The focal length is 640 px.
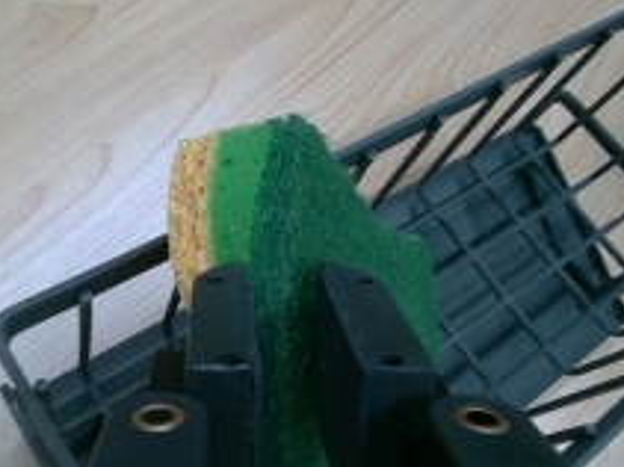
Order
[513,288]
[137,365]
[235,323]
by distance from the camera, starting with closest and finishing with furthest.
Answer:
[235,323]
[137,365]
[513,288]

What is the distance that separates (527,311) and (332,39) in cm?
16.3

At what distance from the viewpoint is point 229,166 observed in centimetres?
11.6

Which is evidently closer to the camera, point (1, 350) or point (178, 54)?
point (1, 350)

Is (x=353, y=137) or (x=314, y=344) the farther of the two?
(x=353, y=137)

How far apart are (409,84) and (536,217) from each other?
0.111 meters

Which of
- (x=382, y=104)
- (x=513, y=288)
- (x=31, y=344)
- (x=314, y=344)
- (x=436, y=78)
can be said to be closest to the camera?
(x=314, y=344)

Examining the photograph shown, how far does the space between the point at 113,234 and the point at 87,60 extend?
8.8 cm

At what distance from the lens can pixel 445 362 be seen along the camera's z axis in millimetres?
238

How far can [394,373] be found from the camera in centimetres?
7.8

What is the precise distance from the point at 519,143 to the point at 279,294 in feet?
0.625

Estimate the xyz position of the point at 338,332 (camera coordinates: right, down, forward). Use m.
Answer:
(0.003, 0.014, 0.090)

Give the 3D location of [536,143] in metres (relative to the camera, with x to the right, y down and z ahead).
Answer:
(0.090, -0.036, 0.281)

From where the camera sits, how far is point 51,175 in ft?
0.806

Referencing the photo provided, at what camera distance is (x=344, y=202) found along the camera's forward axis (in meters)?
0.139

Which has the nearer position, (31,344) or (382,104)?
(31,344)

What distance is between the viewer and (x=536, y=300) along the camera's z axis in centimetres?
26.5

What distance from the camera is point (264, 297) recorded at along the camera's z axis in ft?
0.349

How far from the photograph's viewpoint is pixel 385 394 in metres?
0.078

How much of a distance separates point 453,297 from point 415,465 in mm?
175

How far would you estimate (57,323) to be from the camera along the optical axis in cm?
21.9

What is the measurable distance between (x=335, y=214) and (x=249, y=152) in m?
0.026

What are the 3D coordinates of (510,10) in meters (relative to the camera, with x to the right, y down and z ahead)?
(0.109, -0.124, 0.388)
